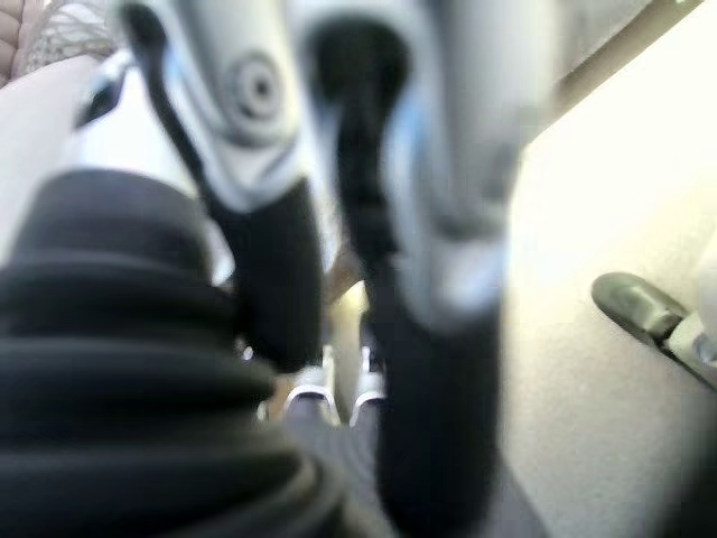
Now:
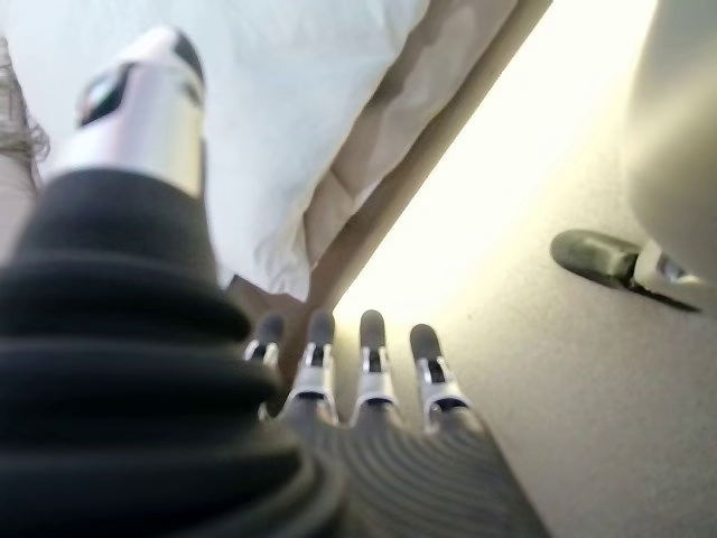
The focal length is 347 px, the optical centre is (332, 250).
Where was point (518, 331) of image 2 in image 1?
[529, 356]
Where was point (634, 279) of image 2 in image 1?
[668, 342]
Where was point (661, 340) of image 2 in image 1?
[676, 409]
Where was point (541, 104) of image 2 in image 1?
[637, 130]
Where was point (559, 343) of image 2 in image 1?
[568, 380]
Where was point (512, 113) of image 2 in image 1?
[601, 132]
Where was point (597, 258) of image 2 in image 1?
[638, 309]
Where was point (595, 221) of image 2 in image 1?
[651, 270]
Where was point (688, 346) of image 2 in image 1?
[702, 424]
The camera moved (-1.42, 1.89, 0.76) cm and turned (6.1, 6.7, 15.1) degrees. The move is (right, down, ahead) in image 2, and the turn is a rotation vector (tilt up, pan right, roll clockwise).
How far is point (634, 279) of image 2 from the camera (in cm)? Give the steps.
In image 1: (668, 342)
Lens distortion: too large to triangulate
Depth by eye ≈ 50.0 cm
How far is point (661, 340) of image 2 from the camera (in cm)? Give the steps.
In image 1: (676, 409)
Lens distortion: too large to triangulate
Depth by eye ≈ 50.4 cm
